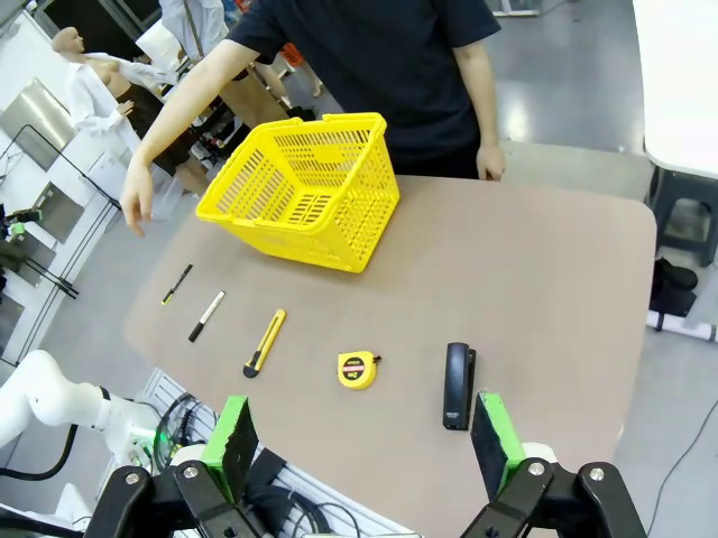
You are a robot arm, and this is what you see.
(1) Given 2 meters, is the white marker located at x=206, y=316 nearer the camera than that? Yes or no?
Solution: yes
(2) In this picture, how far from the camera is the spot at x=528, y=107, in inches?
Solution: about 80.6 inches
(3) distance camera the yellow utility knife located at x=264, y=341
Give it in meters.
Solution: about 0.750 meters
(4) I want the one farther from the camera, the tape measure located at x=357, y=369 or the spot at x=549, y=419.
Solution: the tape measure located at x=357, y=369
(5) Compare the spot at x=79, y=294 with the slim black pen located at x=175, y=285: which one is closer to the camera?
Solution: the slim black pen located at x=175, y=285
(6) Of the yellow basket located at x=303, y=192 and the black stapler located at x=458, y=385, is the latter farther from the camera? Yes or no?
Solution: no
